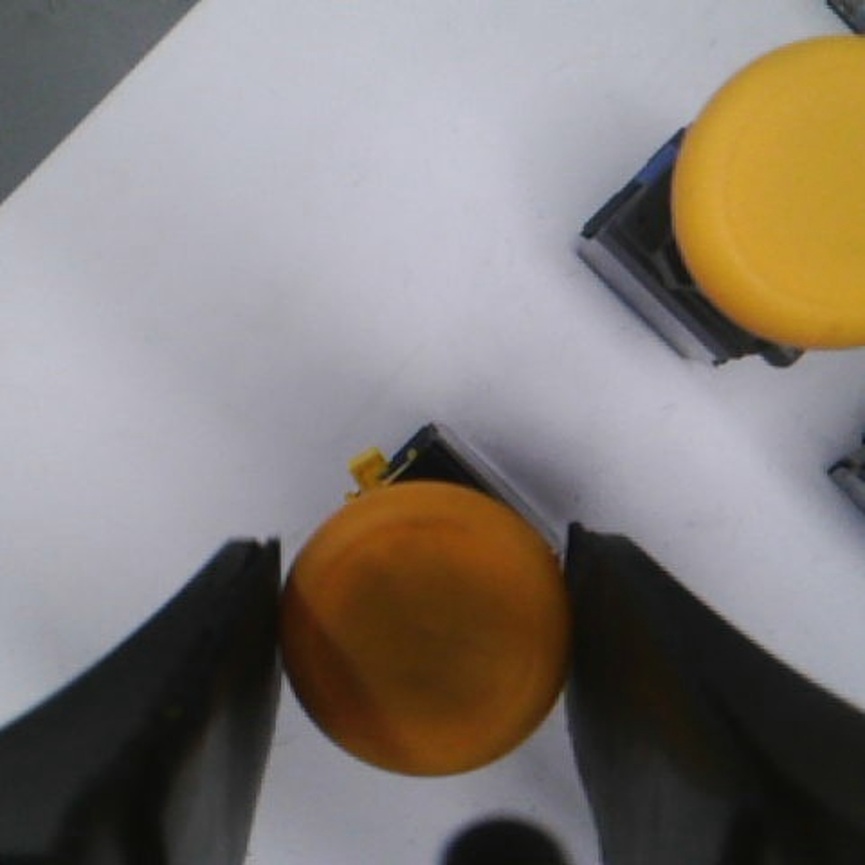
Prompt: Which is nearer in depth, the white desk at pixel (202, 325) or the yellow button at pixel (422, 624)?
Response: the yellow button

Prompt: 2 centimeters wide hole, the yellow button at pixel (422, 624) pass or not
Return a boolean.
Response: false

